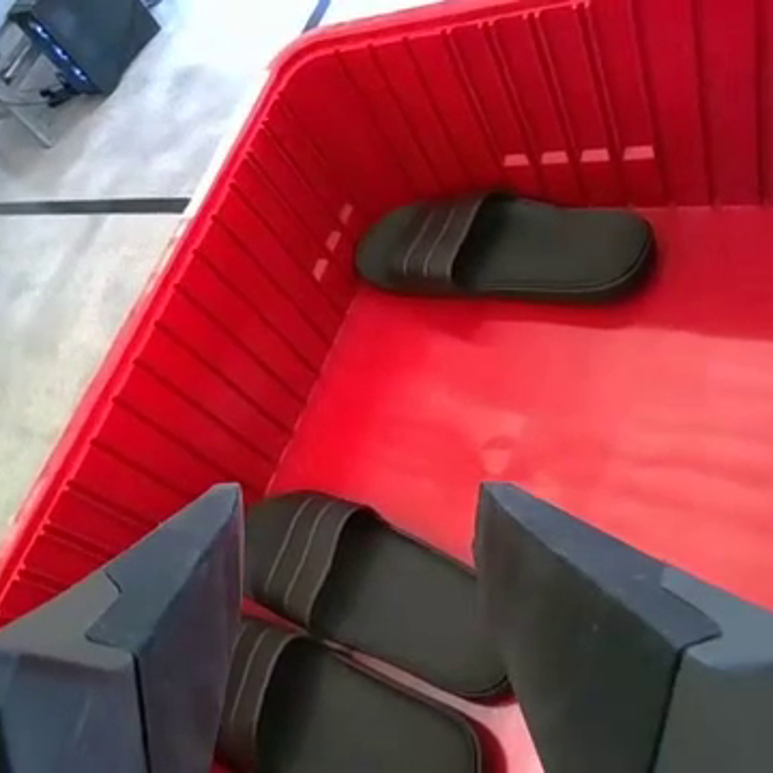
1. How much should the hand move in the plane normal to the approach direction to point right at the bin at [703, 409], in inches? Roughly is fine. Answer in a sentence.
Go 10 in to the right and 4 in down.
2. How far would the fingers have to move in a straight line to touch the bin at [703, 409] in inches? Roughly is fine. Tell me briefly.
Looks like 17 in.
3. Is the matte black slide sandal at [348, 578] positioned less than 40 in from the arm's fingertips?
yes
